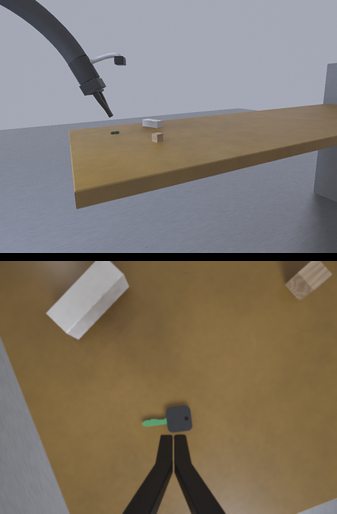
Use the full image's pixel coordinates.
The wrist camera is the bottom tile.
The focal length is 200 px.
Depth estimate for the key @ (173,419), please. The z-distance from the camera to the key @ (173,419) is 20.4 cm.
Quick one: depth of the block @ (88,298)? The block @ (88,298) sits 18.6 cm from the camera.
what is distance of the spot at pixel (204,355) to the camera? Along the camera's viewing axis, the spot at pixel (204,355) is 20.8 cm out.
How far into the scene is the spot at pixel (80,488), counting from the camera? The picture puts the spot at pixel (80,488) at a depth of 21.0 cm.
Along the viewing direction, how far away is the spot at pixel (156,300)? The estimated depth of the spot at pixel (156,300) from the camera is 20.9 cm.
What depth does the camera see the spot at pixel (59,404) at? The spot at pixel (59,404) appears at a camera distance of 21.1 cm.
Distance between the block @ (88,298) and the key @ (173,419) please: distance from the block @ (88,298) to the key @ (173,419) is roughly 13.9 cm
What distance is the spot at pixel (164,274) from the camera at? In camera coordinates, the spot at pixel (164,274) has a depth of 20.9 cm.
